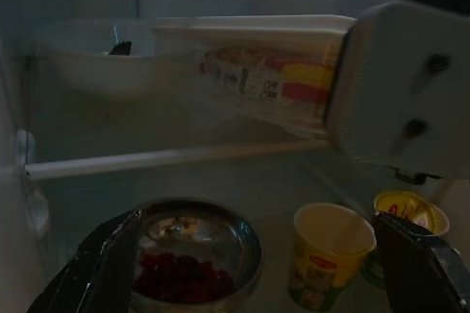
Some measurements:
will need to grip the yellow cup, how wide is it
[a] 7.0 cm
[b] 10.5 cm
-> a
What's the end-to-end length of the yellow cup?
[a] 47.3 cm
[b] 29.8 cm
[c] 18.8 cm
[d] 11.8 cm
-> d
